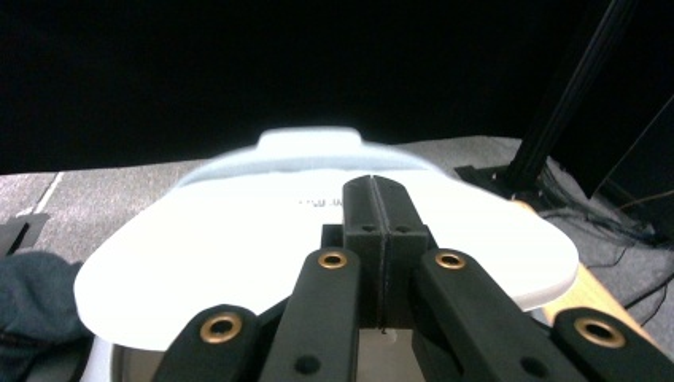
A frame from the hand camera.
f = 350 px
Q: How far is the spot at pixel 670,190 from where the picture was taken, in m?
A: 1.183 m
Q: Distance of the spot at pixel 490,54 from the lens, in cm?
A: 125.0 cm
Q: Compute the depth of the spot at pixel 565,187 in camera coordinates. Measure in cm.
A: 145.4 cm
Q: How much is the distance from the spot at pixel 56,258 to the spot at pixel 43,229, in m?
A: 1.143 m
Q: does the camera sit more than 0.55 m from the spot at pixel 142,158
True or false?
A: true
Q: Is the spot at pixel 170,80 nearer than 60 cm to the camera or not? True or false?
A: false
